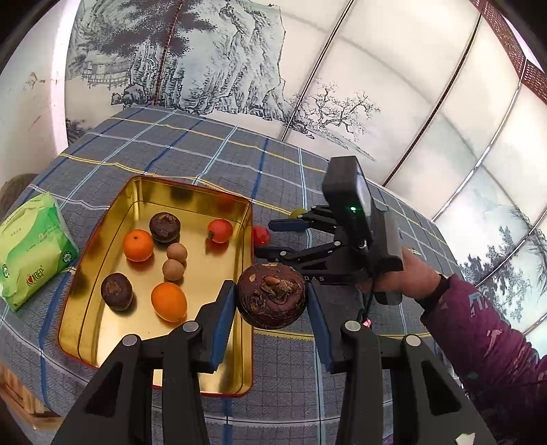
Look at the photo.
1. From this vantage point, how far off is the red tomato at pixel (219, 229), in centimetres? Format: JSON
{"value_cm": 26.1}
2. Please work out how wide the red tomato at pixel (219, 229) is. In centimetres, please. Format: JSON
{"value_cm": 3.3}
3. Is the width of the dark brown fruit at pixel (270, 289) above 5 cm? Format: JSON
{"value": false}
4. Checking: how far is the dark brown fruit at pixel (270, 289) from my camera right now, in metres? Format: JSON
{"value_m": 0.104}
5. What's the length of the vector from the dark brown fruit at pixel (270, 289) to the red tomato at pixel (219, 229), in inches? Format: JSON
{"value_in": 6.9}
